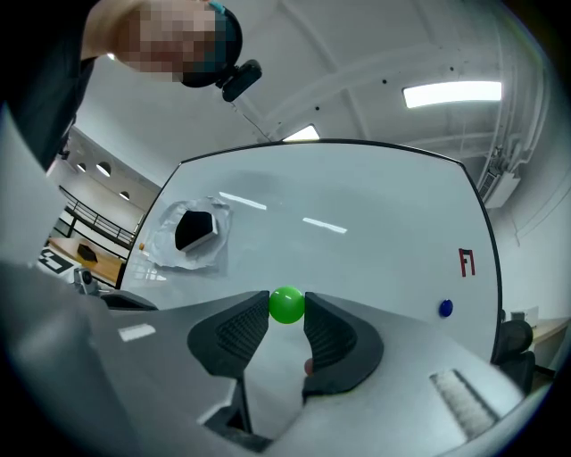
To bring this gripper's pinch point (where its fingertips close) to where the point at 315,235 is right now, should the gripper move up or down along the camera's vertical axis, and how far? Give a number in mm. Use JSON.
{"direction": "up", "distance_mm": 36}

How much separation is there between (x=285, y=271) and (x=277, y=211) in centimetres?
12.5

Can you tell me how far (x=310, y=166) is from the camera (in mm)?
320

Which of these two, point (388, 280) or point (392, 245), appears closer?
point (388, 280)

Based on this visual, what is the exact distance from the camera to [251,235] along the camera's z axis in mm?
268

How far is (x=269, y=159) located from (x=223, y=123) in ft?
8.838

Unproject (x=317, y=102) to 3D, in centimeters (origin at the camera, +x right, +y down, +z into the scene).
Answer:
(46.2, -189.9, 160.7)

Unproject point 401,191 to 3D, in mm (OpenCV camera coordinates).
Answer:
(249, -75, 234)

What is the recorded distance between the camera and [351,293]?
0.598ft

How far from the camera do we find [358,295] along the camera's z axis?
178 millimetres

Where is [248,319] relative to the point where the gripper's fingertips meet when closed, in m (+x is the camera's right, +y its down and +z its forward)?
(-0.016, 0.004, -0.036)

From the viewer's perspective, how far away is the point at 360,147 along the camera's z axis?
31.7cm

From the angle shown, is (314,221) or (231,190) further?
(231,190)

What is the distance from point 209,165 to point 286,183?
35.9 centimetres

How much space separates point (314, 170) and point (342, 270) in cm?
23.4

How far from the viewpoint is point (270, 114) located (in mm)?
1947

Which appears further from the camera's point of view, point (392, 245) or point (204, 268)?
point (204, 268)

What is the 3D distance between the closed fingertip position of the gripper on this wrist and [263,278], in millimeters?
127

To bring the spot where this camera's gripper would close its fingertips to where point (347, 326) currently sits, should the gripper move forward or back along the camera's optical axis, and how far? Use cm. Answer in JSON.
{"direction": "back", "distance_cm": 5.5}

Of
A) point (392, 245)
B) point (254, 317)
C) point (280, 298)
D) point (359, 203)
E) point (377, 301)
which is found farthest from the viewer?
point (359, 203)

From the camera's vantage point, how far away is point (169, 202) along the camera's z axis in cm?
42.3

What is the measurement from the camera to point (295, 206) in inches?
10.83

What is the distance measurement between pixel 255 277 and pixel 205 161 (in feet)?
1.736

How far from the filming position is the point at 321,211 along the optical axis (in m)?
0.257

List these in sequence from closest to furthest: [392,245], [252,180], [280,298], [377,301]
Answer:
[280,298] → [377,301] → [392,245] → [252,180]

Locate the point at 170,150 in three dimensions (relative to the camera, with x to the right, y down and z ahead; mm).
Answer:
(-2345, -1526, 1997)

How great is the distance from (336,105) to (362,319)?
8.258ft
